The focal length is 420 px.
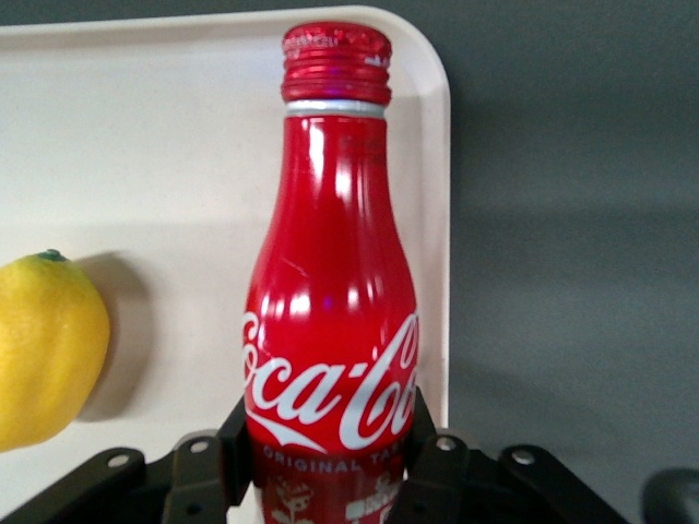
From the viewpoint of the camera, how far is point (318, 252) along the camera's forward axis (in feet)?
0.326

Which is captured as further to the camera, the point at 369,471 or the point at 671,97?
the point at 671,97

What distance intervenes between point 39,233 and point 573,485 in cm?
21.6

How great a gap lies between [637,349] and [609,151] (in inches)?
3.30

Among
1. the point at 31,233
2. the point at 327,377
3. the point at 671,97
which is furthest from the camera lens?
the point at 31,233

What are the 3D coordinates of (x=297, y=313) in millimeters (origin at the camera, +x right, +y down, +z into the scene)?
(-13, 12, 99)

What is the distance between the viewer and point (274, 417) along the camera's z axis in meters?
0.107

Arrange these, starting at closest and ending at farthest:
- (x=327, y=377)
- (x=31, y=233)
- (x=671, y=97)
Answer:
(x=327, y=377) < (x=671, y=97) < (x=31, y=233)

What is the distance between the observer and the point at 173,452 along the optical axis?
10.6cm

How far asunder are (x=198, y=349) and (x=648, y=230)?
0.642 ft

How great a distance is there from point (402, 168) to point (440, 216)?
0.025 metres

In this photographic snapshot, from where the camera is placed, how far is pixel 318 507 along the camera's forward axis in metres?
0.112

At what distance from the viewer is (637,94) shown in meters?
0.161

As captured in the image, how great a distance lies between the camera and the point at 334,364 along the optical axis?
100 mm

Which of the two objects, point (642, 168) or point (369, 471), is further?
point (642, 168)

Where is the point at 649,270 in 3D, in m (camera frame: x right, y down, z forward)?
(0.121, 0.003, 0.171)

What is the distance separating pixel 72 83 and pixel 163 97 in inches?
1.54

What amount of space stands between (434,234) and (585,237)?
62 millimetres

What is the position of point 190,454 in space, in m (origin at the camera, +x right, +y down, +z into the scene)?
(-0.040, 0.047, 0.103)

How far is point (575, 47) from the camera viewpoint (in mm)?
160

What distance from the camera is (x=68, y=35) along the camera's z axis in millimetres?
164

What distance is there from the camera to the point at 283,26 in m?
0.160

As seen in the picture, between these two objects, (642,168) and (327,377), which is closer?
(327,377)
